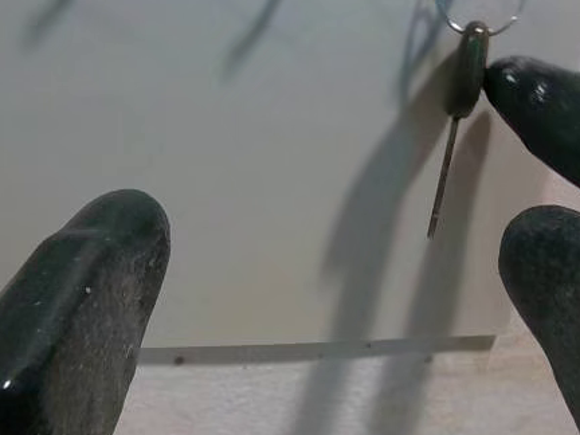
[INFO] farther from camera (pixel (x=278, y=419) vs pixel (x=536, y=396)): Pixel (x=536, y=396)
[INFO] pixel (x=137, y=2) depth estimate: 6.9 inches
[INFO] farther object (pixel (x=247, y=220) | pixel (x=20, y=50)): Pixel (x=247, y=220)
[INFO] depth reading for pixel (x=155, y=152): 7.7 inches
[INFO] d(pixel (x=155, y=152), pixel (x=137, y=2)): 2.0 inches
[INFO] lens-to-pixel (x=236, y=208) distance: 8.3 inches
